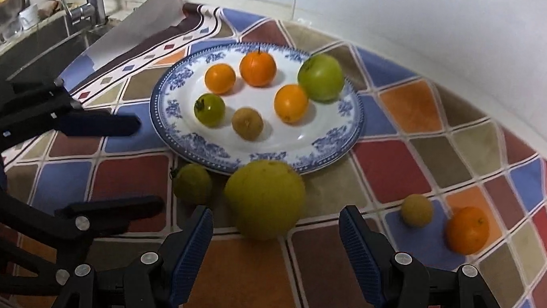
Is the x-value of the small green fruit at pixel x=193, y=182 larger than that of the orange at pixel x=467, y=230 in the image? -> No.
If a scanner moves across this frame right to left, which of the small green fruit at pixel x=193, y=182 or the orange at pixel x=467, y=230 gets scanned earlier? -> The orange.
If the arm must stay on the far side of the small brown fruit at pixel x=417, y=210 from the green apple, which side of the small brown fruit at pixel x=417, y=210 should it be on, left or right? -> Right.
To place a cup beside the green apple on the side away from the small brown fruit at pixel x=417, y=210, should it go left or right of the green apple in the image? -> Left.
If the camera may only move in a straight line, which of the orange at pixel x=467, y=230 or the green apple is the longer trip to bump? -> The green apple.
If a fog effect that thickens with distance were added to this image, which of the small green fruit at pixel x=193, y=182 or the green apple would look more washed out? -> The green apple.
